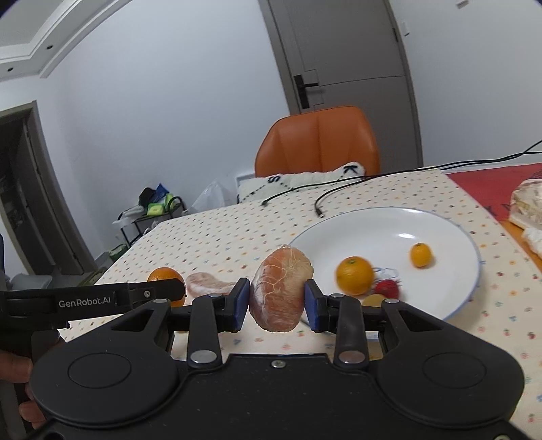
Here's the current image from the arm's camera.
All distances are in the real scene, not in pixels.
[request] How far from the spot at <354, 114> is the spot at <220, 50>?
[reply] 1234 millimeters
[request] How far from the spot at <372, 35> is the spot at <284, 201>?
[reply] 1516 millimeters
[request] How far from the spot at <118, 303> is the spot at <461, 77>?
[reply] 1334 millimeters
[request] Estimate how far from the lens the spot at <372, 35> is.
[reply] 1242 millimeters
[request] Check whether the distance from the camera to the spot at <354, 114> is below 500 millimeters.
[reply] No
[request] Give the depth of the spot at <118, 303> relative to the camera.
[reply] 129 millimeters
